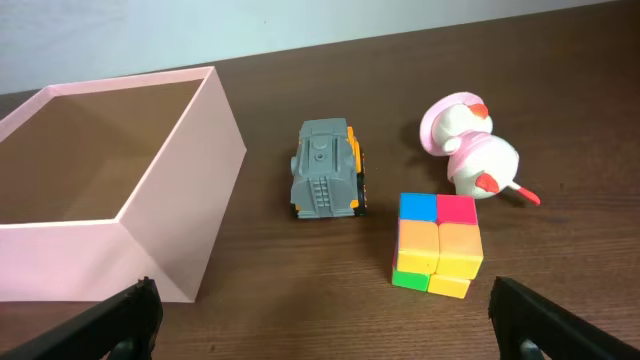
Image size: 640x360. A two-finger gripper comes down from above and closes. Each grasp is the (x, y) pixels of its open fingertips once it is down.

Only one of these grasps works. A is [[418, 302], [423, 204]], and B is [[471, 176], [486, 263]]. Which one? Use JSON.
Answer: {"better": "A", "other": "finger_hits_object"}

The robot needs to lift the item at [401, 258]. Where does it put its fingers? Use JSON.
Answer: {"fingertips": [[381, 243], [487, 254]]}

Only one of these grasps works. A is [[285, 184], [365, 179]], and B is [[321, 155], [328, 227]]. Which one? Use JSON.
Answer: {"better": "A", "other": "finger_hits_object"}

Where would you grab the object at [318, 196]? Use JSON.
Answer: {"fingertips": [[287, 170], [368, 168]]}

